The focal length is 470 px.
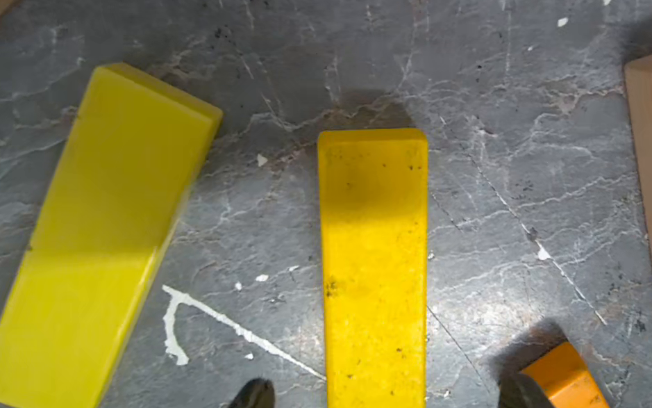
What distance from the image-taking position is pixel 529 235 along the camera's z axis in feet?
0.466

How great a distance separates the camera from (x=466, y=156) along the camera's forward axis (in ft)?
0.441

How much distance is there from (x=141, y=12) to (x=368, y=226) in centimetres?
7.9

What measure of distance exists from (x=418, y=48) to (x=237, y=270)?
81mm

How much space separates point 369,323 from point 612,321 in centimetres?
8.7

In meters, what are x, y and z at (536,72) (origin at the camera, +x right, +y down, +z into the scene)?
(0.062, -0.036, 0.126)

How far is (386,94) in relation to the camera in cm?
12.9

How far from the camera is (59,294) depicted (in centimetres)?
13.3

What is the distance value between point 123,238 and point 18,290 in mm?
29

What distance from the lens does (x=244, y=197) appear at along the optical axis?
0.139 m

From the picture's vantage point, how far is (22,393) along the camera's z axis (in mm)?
142

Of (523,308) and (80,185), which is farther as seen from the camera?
(523,308)

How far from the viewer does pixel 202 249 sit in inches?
5.70

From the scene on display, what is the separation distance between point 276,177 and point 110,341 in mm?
59

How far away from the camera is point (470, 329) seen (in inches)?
6.00

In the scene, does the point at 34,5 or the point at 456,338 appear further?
the point at 456,338

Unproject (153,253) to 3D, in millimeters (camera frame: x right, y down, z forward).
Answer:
(-43, 11, 130)

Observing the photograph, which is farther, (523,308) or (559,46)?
(523,308)

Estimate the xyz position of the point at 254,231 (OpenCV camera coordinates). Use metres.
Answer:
(-0.020, 0.007, 0.143)

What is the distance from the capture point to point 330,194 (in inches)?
4.84

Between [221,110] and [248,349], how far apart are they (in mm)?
70
